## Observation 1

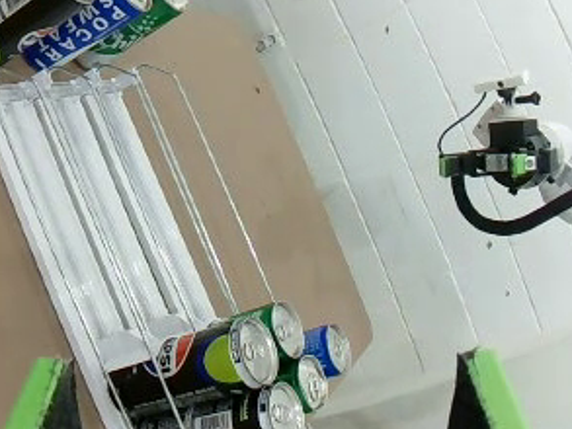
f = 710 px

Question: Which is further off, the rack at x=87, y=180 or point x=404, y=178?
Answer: point x=404, y=178

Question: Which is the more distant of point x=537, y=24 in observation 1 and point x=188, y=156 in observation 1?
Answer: point x=537, y=24 in observation 1

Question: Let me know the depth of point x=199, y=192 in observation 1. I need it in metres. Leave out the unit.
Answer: 0.84

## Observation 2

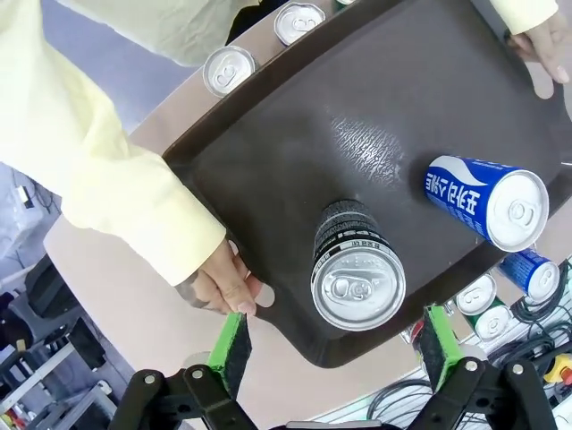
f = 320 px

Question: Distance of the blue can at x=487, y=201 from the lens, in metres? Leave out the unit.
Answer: 0.17

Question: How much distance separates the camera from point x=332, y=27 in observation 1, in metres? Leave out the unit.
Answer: 2.14

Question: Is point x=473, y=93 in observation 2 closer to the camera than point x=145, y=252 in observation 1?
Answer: Yep

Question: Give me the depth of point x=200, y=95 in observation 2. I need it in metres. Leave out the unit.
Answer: 0.43

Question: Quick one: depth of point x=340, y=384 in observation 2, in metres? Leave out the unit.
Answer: 0.52

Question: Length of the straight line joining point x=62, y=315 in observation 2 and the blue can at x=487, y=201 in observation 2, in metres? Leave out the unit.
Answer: 1.95

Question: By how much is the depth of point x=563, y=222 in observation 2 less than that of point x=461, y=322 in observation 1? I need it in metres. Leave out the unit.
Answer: 1.74

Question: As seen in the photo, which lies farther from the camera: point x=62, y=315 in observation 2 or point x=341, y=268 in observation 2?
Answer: point x=62, y=315 in observation 2

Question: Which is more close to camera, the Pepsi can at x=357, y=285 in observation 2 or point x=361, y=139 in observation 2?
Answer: Pepsi can at x=357, y=285 in observation 2

